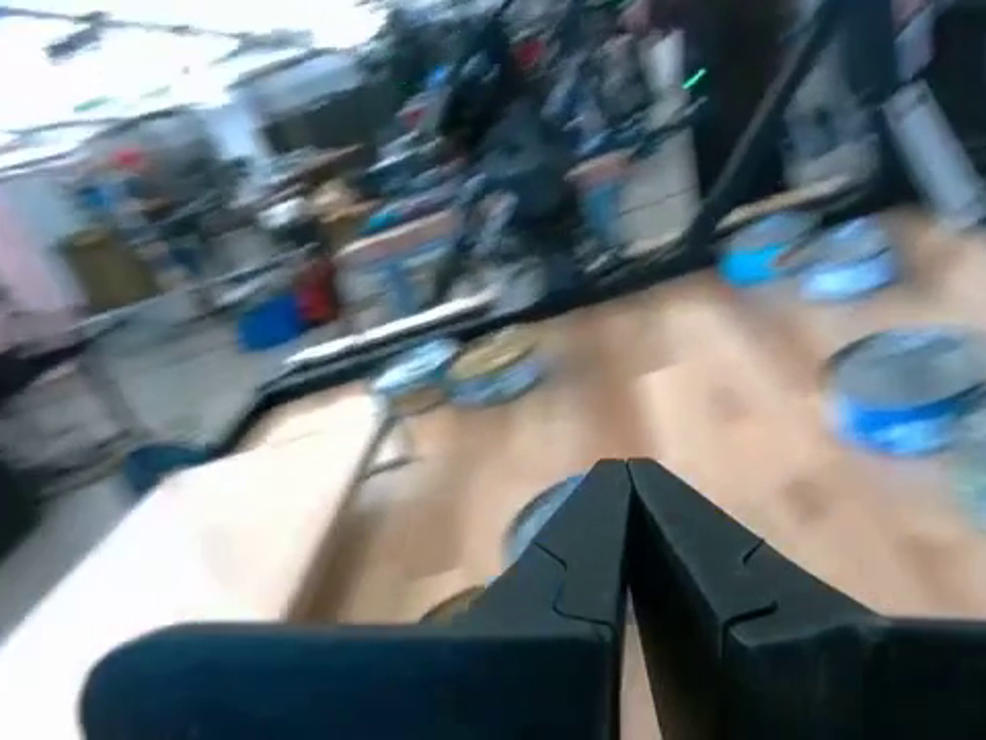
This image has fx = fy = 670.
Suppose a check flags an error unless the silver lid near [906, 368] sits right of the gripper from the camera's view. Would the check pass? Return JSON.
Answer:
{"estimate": "yes"}
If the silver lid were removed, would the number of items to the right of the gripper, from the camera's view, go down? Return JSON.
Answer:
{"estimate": "yes"}
